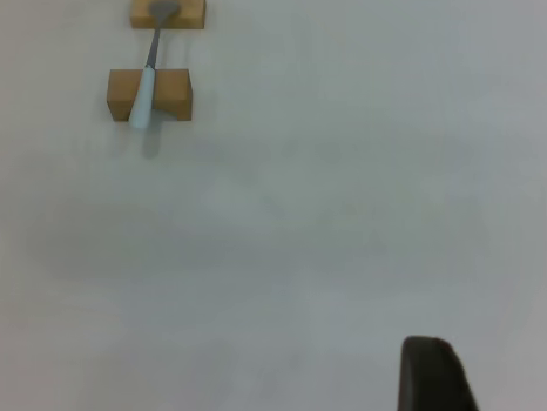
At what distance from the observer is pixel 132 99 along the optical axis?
0.536 metres

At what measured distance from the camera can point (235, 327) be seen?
482 millimetres

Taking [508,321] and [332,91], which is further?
[332,91]

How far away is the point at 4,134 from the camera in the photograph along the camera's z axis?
0.552 m

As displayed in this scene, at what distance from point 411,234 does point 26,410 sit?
0.284 m

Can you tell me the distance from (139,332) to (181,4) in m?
0.282

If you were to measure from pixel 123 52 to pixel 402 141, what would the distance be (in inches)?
9.44

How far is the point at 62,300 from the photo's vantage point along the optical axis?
490 millimetres

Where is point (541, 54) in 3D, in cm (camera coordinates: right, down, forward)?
(22.1, -12.5, 59.5)

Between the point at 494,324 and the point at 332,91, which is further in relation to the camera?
the point at 332,91

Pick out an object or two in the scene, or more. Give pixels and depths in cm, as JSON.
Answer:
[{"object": "spoon", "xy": [148, 79], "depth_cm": 52.9}]

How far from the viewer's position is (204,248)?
0.509 m

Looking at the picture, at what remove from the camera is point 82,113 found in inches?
22.12

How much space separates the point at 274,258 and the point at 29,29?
0.960ft

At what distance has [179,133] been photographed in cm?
55.4

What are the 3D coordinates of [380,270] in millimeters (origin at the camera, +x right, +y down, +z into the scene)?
(75, 46, 503)

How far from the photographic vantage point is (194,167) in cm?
54.0
